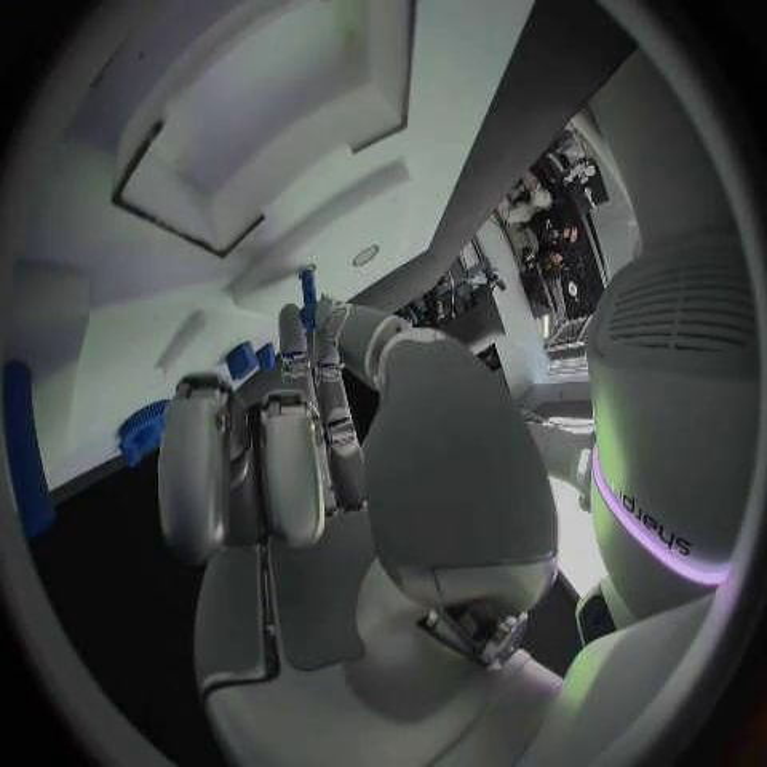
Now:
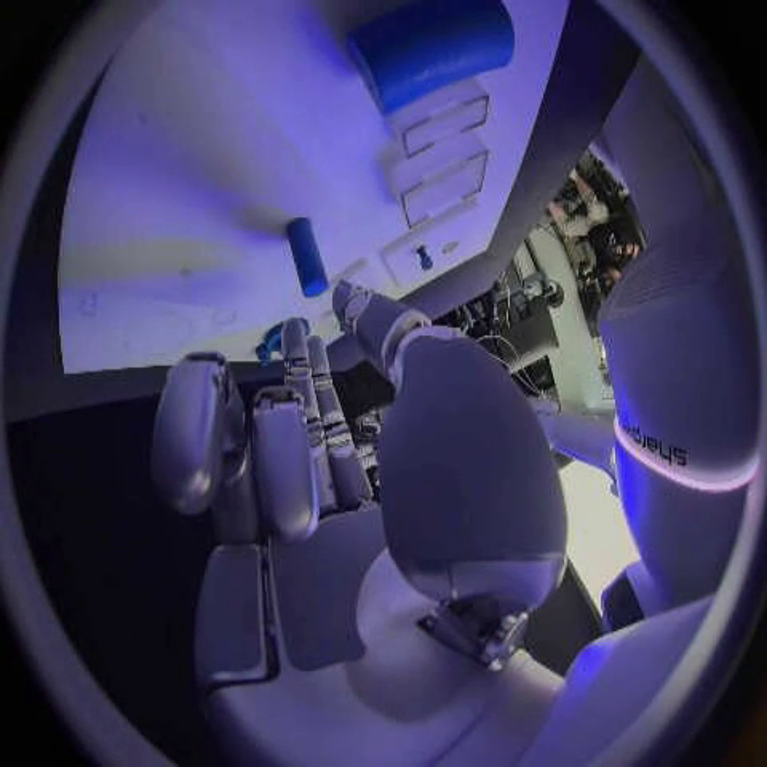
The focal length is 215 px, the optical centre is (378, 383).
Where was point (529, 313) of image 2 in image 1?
[475, 303]
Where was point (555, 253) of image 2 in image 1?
[496, 239]
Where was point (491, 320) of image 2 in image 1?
[435, 315]
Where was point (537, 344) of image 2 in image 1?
[484, 332]
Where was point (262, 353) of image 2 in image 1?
[131, 450]
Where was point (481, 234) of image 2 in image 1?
[420, 231]
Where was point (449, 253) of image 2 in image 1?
[371, 264]
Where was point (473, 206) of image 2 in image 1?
[403, 187]
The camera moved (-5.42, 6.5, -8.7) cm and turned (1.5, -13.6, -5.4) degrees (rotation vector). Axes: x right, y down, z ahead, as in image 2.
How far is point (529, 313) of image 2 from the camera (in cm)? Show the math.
Match in image 1: (475, 303)
Lens distortion: too large to triangulate
Estimated depth ≈ 131.2 cm
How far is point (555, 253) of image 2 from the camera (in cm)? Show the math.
Match in image 1: (496, 239)
Lens distortion: too large to triangulate
Estimated depth ≈ 184.5 cm
